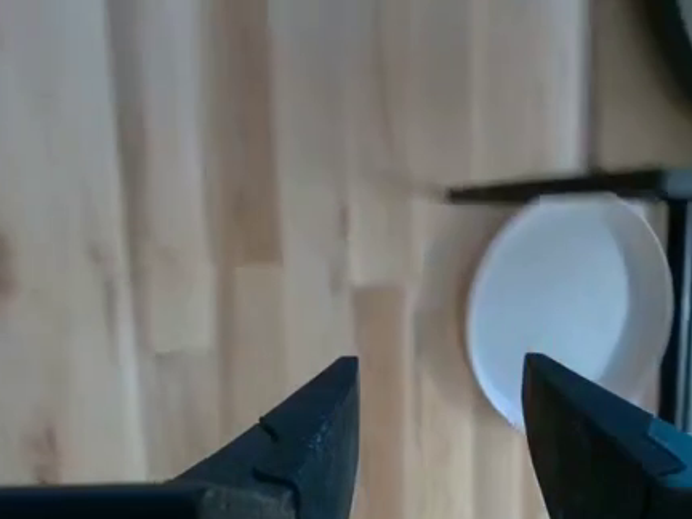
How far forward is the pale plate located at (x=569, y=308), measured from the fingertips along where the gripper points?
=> About 28.4 cm, forward only.
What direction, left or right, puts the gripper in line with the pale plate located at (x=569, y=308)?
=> That's right.
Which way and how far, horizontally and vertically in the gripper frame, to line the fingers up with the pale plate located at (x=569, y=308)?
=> Move 12.5 cm right and 10.3 cm down.
